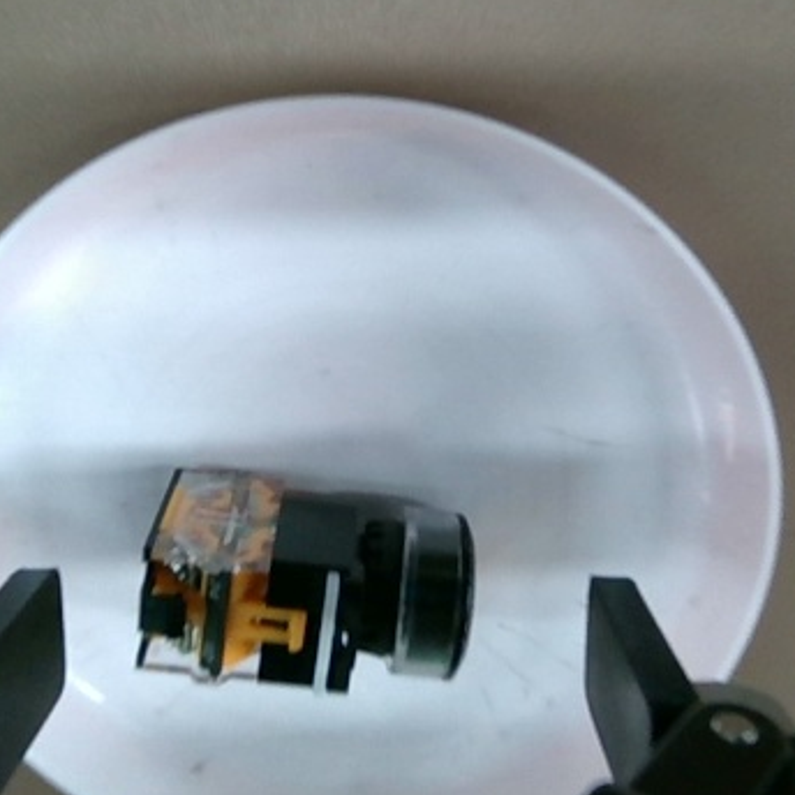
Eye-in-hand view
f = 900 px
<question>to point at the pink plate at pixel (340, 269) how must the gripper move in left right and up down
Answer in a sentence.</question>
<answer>Move the gripper 0 millimetres right and 57 millimetres up.</answer>
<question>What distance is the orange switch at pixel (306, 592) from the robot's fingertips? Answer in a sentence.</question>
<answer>The fingertips are 12 millimetres from the orange switch at pixel (306, 592).</answer>
